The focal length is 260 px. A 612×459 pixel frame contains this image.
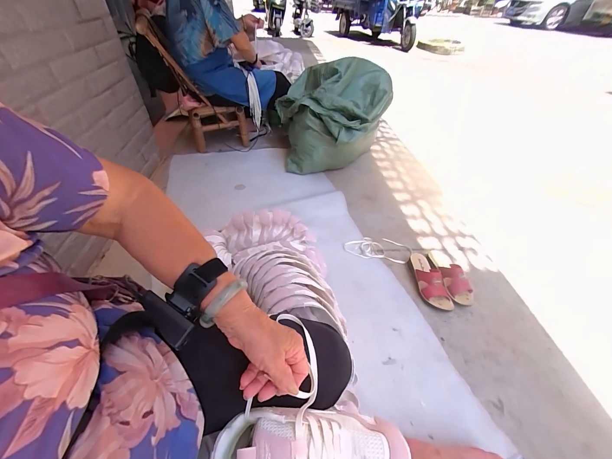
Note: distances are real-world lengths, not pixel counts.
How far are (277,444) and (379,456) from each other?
0.11 m

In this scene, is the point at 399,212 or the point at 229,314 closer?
the point at 229,314

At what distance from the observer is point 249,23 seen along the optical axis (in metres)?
1.39

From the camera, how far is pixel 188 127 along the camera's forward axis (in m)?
1.59

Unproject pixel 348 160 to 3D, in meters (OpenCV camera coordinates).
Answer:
(0.215, -0.350, 1.321)

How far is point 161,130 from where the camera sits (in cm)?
162.6

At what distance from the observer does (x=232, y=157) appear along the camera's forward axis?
4.687 feet

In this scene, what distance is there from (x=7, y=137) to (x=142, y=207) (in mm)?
115

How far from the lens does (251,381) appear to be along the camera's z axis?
1.039 feet

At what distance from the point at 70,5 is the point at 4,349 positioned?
1087 millimetres

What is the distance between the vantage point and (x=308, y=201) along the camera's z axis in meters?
1.16

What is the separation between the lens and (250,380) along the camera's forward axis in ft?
1.04

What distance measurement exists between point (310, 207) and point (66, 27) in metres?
0.94

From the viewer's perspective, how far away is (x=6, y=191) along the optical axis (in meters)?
0.18

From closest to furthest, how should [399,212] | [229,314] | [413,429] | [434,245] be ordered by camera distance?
[229,314], [413,429], [434,245], [399,212]

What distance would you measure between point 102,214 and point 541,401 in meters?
1.04

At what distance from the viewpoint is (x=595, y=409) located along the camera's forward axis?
0.71 meters

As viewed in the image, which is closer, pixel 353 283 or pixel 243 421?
pixel 243 421

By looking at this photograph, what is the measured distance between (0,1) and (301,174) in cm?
103.1

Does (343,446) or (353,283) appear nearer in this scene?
(343,446)

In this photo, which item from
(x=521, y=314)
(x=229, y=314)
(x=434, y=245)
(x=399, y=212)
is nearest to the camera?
(x=229, y=314)

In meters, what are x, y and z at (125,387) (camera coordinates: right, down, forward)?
(-0.169, 0.148, 0.245)

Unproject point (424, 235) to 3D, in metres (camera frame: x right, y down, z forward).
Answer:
(0.498, 0.025, 1.104)
